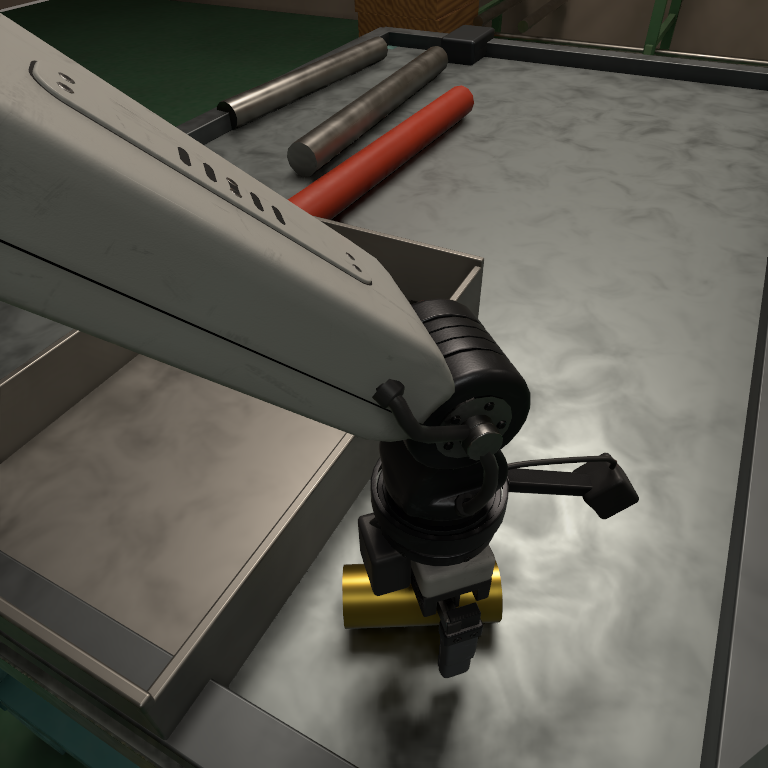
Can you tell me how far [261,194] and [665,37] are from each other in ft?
16.640

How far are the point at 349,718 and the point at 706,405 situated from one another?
405 millimetres

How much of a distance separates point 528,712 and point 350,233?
0.472m

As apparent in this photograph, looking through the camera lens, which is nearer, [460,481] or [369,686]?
[460,481]

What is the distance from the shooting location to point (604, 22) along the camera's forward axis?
4.484 m

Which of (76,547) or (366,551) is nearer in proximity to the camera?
(366,551)

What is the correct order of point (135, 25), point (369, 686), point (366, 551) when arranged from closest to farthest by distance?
point (366, 551)
point (369, 686)
point (135, 25)

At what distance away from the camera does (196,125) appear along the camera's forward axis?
100.8 centimetres

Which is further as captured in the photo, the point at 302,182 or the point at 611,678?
the point at 302,182

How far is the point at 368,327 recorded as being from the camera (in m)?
0.186

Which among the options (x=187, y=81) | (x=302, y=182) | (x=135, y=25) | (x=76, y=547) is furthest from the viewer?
(x=135, y=25)

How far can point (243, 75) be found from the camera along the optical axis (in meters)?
4.223

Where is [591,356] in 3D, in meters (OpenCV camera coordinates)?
(0.205, -0.027, 0.603)

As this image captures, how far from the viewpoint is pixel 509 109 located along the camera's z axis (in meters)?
1.119

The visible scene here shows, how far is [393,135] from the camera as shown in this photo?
90.4 cm

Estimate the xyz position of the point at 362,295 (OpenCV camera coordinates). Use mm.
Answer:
(-7, -28, 191)

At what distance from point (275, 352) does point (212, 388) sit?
1.339 feet

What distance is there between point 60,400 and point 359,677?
356 mm

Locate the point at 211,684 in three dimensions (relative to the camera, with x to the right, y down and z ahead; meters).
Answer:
(-0.099, 0.173, 0.351)

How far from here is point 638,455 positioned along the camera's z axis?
0.509m

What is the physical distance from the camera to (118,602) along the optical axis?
413 mm

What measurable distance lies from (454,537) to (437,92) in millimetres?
1118

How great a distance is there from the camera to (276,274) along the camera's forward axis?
0.164 meters
